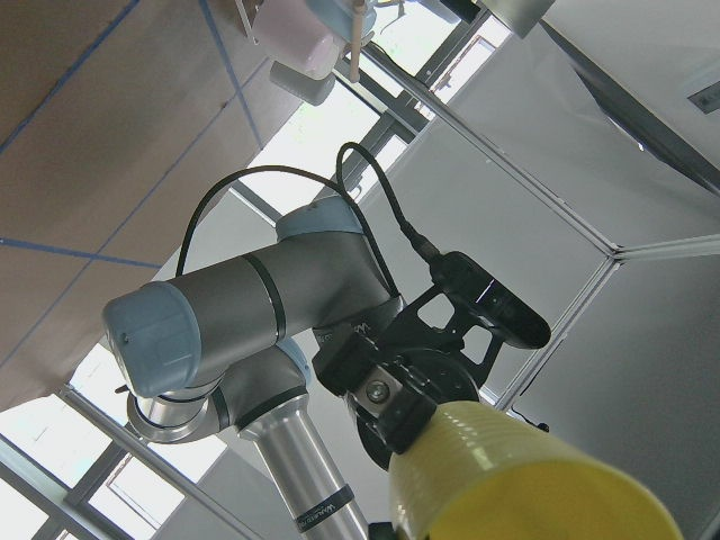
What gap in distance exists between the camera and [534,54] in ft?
9.299

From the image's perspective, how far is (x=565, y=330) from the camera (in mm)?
1379

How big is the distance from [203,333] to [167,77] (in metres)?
0.482

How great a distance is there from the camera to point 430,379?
0.327 metres

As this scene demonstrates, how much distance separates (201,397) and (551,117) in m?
2.802

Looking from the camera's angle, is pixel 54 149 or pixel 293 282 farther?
pixel 54 149

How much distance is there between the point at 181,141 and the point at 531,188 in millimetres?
909

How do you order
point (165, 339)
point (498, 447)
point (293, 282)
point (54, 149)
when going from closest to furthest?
point (498, 447)
point (165, 339)
point (293, 282)
point (54, 149)

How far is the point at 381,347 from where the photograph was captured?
0.367m

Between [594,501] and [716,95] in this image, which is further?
[716,95]

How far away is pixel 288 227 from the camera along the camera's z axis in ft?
1.524

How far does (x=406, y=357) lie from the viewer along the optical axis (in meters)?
0.343

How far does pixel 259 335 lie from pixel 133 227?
68.0 centimetres

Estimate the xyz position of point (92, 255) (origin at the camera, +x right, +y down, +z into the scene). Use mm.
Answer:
(-470, -30, 918)

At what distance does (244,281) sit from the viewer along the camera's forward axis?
0.410 metres

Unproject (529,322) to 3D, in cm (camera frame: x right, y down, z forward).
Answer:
(10.9, 3.2, 33.9)

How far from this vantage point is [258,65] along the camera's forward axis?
0.958 meters

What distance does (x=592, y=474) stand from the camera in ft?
0.573

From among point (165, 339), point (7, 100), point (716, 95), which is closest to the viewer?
point (165, 339)

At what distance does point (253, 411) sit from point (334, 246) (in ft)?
1.023

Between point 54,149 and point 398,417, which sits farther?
point 54,149

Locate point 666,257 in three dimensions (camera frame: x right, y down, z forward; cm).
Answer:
(69.6, -3.7, 118.9)

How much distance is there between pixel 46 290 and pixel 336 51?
1.982 ft
